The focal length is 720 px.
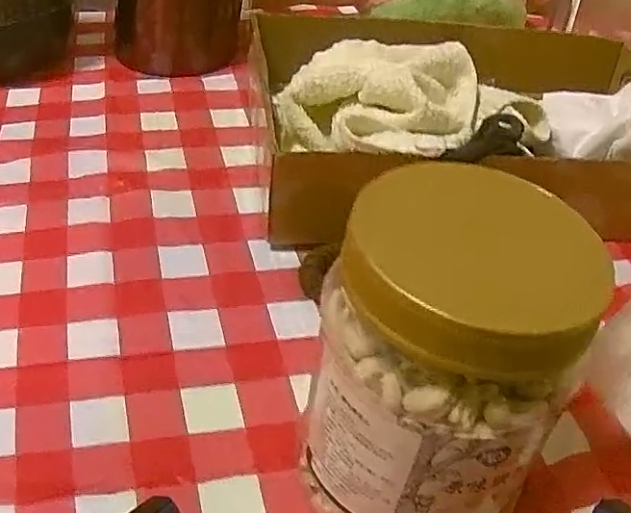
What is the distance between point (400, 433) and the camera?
0.23 metres

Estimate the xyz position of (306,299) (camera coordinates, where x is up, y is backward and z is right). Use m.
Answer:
(-0.024, -0.403, -0.005)

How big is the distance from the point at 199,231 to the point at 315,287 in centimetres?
8.7

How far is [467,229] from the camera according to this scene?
9.34 inches

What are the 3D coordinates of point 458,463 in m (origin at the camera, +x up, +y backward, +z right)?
(-0.070, -0.235, 0.048)

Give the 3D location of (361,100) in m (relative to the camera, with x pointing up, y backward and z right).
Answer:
(0.101, -0.455, 0.028)

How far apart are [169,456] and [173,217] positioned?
0.18 metres

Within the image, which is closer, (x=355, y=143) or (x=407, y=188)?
(x=407, y=188)

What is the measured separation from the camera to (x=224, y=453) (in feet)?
1.03

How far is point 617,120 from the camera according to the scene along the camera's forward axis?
0.45 meters

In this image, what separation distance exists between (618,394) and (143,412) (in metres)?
0.21

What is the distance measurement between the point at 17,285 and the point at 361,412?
237 millimetres

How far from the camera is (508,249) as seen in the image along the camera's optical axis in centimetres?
23.1

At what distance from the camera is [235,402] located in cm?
33.9

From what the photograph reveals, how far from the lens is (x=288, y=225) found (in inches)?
16.55

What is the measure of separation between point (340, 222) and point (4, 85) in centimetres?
33.4

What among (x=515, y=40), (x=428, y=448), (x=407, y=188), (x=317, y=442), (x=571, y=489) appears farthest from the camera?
(x=515, y=40)

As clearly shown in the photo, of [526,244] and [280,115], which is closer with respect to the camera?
[526,244]

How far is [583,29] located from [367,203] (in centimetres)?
55.3

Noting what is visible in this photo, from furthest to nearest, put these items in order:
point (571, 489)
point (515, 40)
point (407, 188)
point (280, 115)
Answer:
point (515, 40) > point (280, 115) > point (571, 489) > point (407, 188)

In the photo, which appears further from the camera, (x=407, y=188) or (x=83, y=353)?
(x=83, y=353)

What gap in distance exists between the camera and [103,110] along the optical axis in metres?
0.54

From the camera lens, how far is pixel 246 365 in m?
0.36
